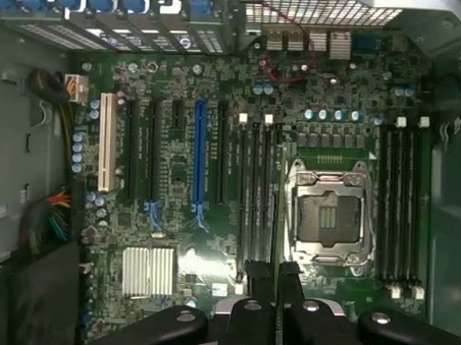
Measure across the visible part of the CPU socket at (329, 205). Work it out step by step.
Physical size ≈ 8.3 cm
Edges: (329, 171), (329, 265)
Size in the image = 265 − 171 = 94 px
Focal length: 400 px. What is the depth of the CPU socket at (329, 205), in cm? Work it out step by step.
Depth = focal length × physical size / size in the image = 400 × 8.3 / 94 = 35.3 cm
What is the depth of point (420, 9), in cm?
22.8
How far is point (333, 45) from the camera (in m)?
0.332
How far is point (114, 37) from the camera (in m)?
0.305
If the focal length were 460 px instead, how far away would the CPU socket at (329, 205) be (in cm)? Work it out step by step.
Depth = focal length × physical size / size in the image = 460 × 8.3 / 94 = 40.6 cm
